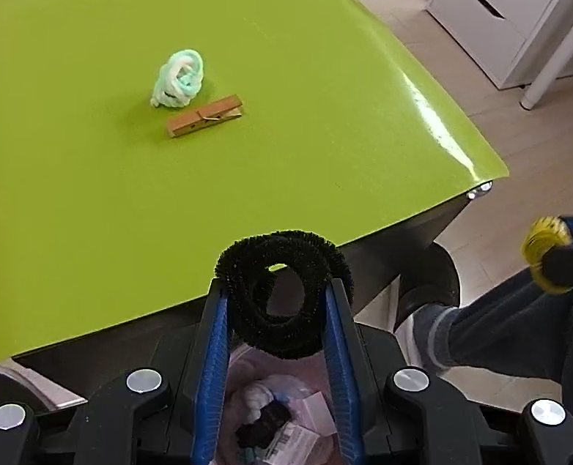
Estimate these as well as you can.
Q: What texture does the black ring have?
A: Fuzzy
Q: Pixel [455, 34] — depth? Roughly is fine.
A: 113 cm
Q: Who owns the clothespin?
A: Can't tell from the photo
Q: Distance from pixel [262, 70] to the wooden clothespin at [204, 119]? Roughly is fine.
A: 9 cm
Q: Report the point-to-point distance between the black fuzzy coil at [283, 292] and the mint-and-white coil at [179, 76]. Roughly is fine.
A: 25 cm
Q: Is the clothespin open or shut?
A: Shut
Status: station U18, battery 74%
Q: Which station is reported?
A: U18
